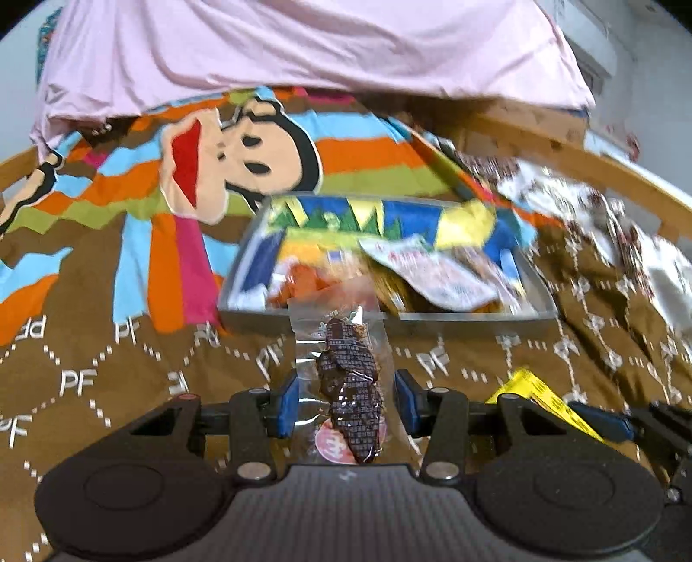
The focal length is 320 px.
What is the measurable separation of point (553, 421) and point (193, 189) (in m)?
0.488

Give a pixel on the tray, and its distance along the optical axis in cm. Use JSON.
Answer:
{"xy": [467, 322], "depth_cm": 29.3}

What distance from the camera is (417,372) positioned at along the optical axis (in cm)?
27.2

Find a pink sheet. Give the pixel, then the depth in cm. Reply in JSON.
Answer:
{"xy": [302, 47], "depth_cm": 57.7}

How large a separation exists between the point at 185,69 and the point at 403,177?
1.895 feet

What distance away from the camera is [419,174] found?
1.927 ft

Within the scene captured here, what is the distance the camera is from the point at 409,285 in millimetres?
315

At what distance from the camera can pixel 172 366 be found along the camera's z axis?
0.229 metres

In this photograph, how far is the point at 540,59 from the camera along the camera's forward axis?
23.23 inches

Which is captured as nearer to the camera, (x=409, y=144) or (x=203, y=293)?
(x=203, y=293)

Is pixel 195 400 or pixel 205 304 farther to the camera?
pixel 205 304

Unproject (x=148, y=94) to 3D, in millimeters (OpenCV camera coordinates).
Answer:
(-477, -489, 533)

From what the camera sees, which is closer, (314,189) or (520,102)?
(314,189)

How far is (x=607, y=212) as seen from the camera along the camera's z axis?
40.1 centimetres

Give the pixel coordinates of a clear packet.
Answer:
[346, 381]

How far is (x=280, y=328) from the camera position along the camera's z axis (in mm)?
294

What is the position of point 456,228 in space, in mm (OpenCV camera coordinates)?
(169, -111, 474)

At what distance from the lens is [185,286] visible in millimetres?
317

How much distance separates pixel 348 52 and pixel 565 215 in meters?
0.596

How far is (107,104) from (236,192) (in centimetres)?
50.3
